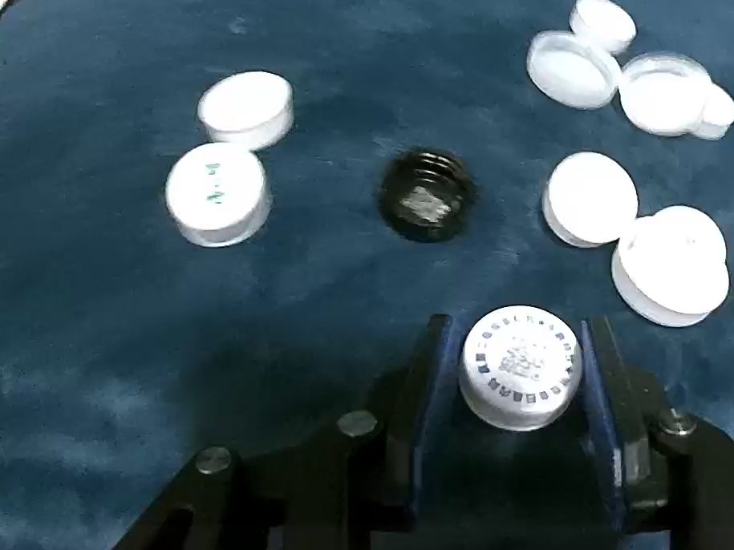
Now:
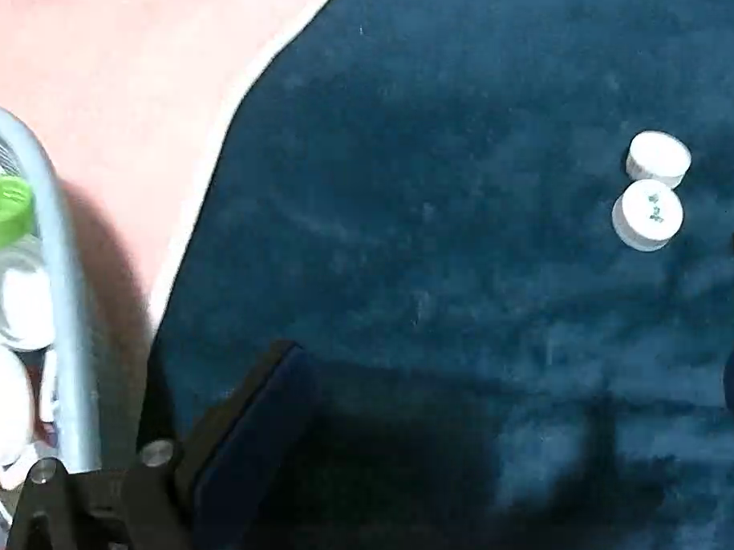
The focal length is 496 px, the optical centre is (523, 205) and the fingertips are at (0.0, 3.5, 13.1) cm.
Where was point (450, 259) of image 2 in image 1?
[8, 316]
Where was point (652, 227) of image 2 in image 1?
[211, 211]
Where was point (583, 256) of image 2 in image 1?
[143, 273]
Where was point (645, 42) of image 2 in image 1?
out of view
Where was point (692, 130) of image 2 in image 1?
[331, 56]
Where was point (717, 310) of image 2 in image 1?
[344, 318]
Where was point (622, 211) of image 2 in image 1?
[168, 198]
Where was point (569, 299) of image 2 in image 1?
[127, 341]
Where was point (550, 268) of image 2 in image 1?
[104, 302]
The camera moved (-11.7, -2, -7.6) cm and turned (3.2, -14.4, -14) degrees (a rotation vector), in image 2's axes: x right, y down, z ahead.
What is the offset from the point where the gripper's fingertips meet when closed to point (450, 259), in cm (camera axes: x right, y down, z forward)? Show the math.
In image 1: (8, 316)
Lens distortion: too large to triangulate
Estimated depth ≈ 21.5 cm
Right of the camera = (x - centre x) × depth / focal length = (450 - 523) × 21.5 / 496 = -3.2 cm
Down from the camera = (y - centre y) × depth / focal length = (259 - 205) × 21.5 / 496 = 2.3 cm
Offset = (right, down, depth) - fingertips = (-3.2, 2.3, 21.5) - (0.0, 3.5, 13.1) = (-3.2, -1.2, 8.4) cm
If I closed now, would that point be between the fingertips? no
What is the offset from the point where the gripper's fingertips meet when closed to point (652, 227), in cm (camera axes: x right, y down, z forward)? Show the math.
In image 1: (211, 211)
Lens distortion: too large to triangulate
Estimated depth ≈ 22.2 cm
Right of the camera = (x - centre x) × depth / focal length = (652 - 523) × 22.2 / 496 = 5.8 cm
Down from the camera = (y - centre y) × depth / focal length = (227 - 205) × 22.2 / 496 = 1.0 cm
Offset = (right, down, depth) - fingertips = (5.8, 1.0, 22.2) - (0.0, 3.5, 13.1) = (5.8, -2.5, 9.1) cm
If I closed now, would that point be between the fingertips? no
